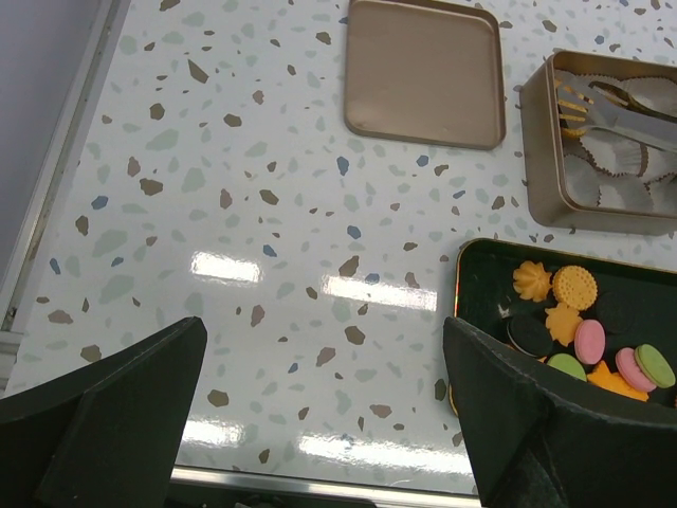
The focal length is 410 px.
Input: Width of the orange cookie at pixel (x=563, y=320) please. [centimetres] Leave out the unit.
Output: 3.2
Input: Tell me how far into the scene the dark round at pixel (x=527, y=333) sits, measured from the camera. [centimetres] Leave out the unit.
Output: 39.4
